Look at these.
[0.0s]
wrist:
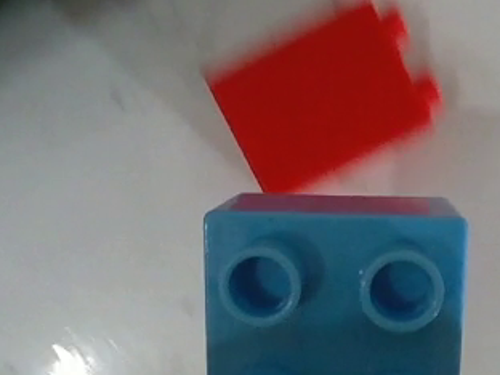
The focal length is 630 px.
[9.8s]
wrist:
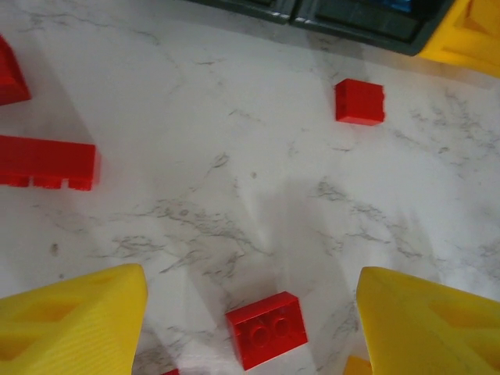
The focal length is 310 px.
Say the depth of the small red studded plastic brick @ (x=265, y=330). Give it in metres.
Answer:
0.198 metres
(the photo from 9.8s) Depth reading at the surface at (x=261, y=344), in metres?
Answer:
0.196 metres
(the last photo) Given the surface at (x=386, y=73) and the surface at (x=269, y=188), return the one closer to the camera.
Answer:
The surface at (x=269, y=188)
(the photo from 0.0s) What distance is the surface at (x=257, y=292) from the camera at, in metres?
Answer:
0.079 metres
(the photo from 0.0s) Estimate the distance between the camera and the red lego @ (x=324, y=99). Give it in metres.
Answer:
0.131 metres
